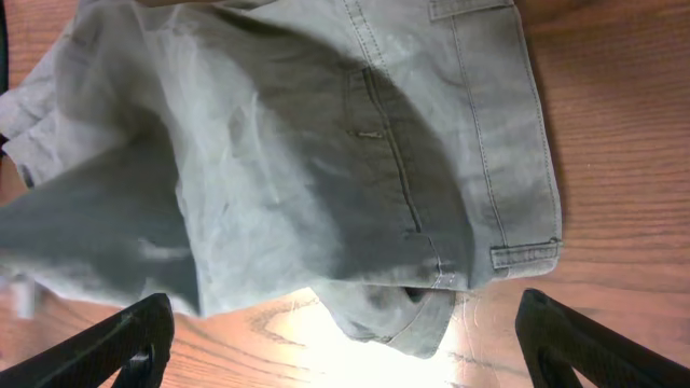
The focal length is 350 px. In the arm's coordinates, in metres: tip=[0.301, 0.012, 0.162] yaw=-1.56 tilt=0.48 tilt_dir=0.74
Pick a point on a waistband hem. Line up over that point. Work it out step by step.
Waistband hem: at (431, 313)
Where the gripper would land: (408, 238)
Offset right in the image: about 0.012 m
Offset up in the image: about -0.057 m
Image right, in the arm's axes = (cos(yaw), sin(yaw)) = (cos(-1.56), sin(-1.56)) = (0.011, -1.000)
Image up, in the arm's axes = (-sin(yaw), cos(yaw)) = (1.000, 0.011)
Move = offset right * image right + offset up * image up = 0.012 * (0.011, -1.000) + (-0.057) * (1.000, 0.011) = (-0.057, -0.013) m
New position = tip + move = (0.301, 0.012) + (-0.057, -0.013) = (0.244, -0.001) m
Distance to move = sqrt((-0.057)^2 + (-0.013)^2) = 0.058 m
Lined up before moving (within 0.02 m)? 0.058 >= 0.02, so no
